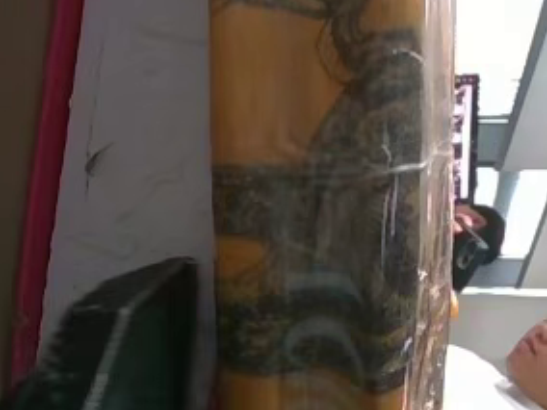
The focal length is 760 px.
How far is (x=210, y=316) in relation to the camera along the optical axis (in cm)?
9.6

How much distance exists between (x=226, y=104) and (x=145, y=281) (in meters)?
0.023

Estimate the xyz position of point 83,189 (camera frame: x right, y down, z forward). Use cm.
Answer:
(-2.6, -0.2, 10.8)

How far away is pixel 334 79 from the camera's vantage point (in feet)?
0.260

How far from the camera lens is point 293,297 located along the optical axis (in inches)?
3.18

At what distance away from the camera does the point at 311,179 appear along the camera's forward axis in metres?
0.080

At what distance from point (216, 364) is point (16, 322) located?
0.032 metres

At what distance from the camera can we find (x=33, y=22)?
109 mm

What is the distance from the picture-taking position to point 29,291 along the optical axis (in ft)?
0.355

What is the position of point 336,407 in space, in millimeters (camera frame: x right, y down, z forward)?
(7, 22, 82)

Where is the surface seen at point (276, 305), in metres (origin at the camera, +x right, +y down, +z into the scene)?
(0.000, 0.011, 0.081)

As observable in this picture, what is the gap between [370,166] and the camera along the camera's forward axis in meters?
0.080

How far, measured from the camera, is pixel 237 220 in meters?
0.082

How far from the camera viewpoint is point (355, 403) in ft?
0.268

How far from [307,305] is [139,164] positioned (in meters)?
0.037

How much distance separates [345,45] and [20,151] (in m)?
0.052
